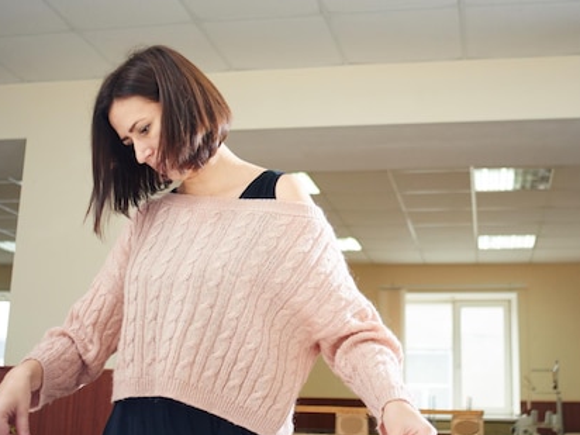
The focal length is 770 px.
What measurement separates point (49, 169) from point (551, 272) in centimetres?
793

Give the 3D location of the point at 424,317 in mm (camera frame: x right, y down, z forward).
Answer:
(2039, 1515, 11634)

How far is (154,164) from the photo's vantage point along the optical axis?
4.20 ft

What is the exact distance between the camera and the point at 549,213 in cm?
804

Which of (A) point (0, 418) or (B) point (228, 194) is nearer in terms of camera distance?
(A) point (0, 418)

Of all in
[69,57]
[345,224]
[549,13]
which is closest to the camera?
[549,13]

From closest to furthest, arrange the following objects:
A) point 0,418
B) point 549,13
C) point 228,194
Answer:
point 0,418
point 228,194
point 549,13

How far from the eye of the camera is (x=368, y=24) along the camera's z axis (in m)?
4.11

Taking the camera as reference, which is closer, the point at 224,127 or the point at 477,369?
the point at 224,127

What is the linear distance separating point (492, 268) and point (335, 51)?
7261 millimetres

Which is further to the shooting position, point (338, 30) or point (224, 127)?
point (338, 30)

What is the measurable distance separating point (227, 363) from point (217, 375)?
0.02 m

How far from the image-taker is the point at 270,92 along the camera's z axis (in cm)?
473

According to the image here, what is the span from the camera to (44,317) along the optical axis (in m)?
4.75

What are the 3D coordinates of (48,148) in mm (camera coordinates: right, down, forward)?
(-1538, -439, 5021)

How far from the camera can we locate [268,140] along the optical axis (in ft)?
15.9

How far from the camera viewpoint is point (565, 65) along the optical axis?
4.36m

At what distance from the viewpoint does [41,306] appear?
477 centimetres

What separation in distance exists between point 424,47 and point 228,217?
10.8ft

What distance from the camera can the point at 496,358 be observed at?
36.6 ft

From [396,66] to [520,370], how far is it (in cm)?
734

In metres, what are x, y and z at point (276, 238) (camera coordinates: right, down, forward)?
(-0.02, 0.03, 1.25)

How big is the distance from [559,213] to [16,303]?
557cm
